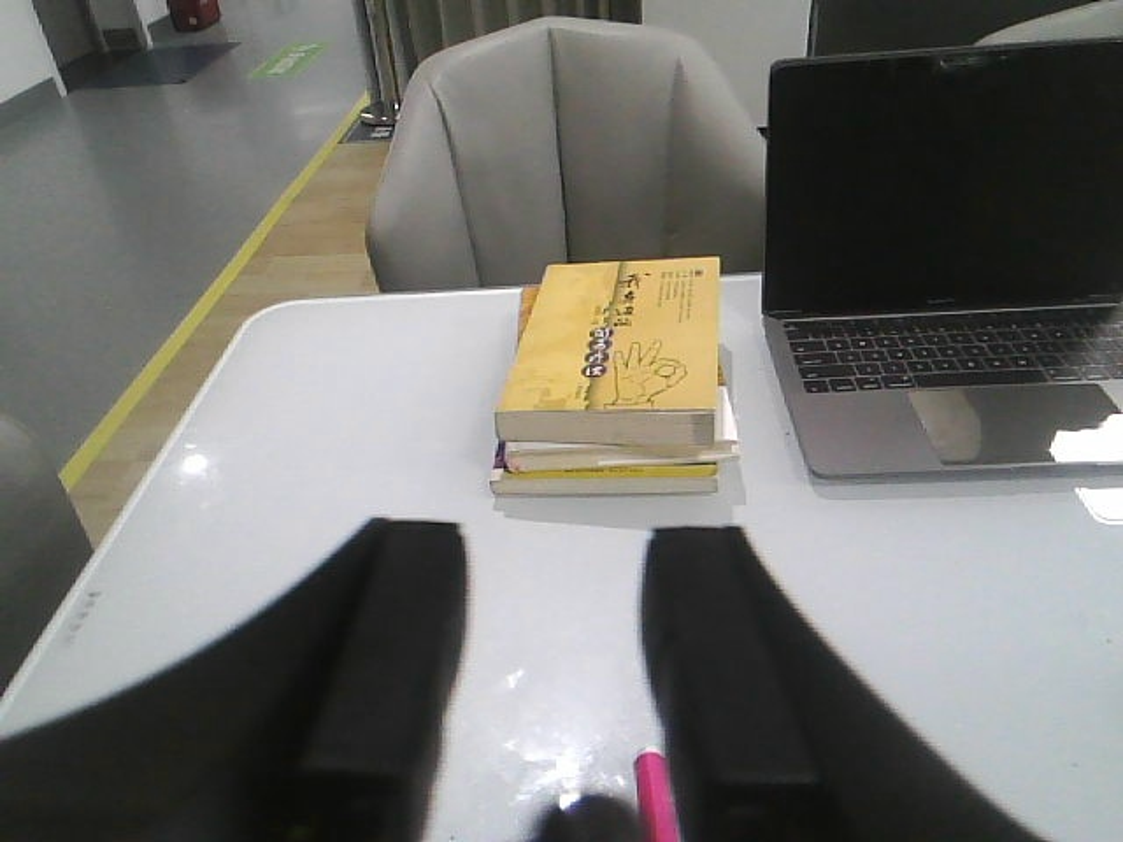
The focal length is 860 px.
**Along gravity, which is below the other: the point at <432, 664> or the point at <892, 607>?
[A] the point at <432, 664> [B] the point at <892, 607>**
B

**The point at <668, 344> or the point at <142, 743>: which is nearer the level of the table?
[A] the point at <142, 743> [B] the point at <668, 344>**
B

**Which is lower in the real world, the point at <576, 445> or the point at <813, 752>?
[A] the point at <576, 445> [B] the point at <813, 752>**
A

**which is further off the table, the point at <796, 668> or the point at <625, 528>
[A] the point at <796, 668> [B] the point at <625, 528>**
A

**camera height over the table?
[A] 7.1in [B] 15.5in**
B

